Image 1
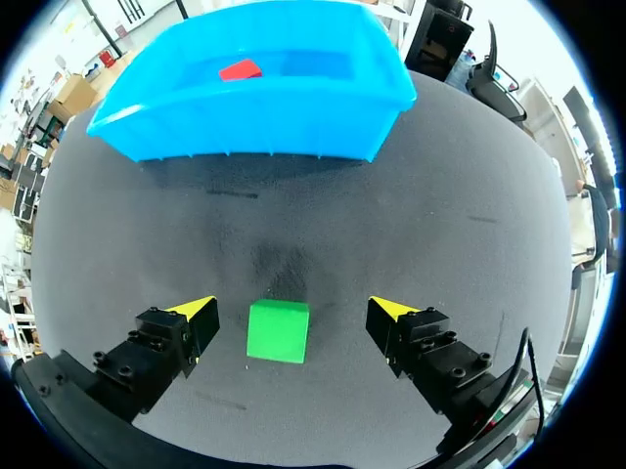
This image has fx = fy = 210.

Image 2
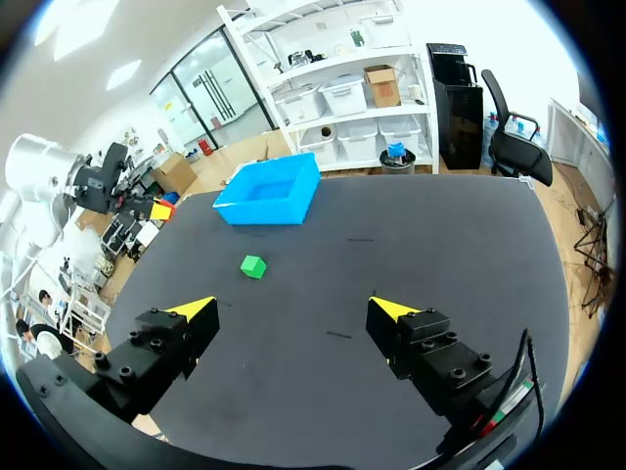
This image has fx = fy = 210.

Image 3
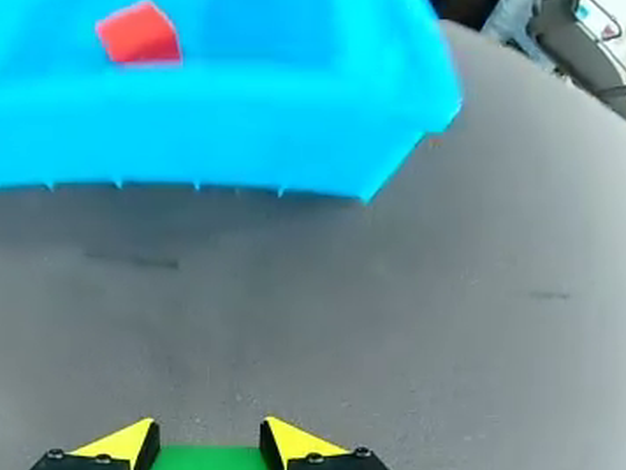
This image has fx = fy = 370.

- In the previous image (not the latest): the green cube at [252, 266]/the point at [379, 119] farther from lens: the point at [379, 119]
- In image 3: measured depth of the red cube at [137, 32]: 5.1 inches
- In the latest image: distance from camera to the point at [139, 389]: 4.6 inches
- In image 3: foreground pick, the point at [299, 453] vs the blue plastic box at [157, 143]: the point at [299, 453]
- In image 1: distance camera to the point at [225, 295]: 4.7 inches
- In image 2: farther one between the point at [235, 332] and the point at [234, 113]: the point at [234, 113]
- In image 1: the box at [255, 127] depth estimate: 4.3 inches
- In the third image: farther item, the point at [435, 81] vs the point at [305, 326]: the point at [305, 326]
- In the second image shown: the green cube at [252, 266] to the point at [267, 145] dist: 111.3 inches
